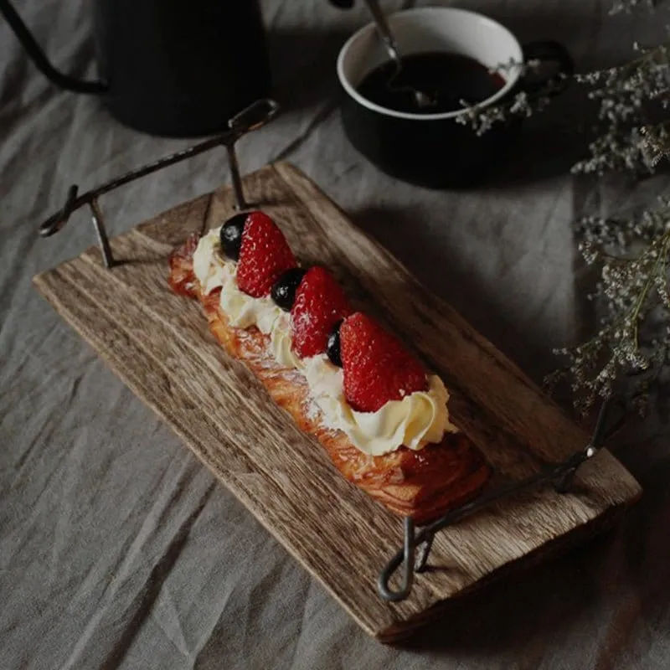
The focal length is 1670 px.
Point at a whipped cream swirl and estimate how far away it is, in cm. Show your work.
Location: (322, 373)
Edges: (193, 263), (425, 444)
Apparent span = √((425 − 193)² + (444 − 263)²) = 294 px
Actual span ≈ 13.4 cm
Depth = focal length × actual span / apparent span = 1670 × 13.4 / 294 = 76.1 cm
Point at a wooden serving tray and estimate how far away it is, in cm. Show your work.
Location: (298, 461)
Edges: (80, 255), (583, 536)
Apparent span = √((583 − 80)² + (536 − 255)²) = 576 px
Actual span ≈ 27.3 cm
Depth = focal length × actual span / apparent span = 1670 × 27.3 / 576 = 79.2 cm
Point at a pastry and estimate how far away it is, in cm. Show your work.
Location: (330, 368)
Edges: (199, 237), (463, 501)
Apparent span = √((463 − 199)² + (501 − 237)²) = 373 px
Actual span ≈ 17.2 cm
Depth = focal length × actual span / apparent span = 1670 × 17.2 / 373 = 77.0 cm
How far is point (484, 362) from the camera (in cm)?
81.0
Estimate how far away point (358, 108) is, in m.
0.90
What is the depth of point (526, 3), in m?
1.04
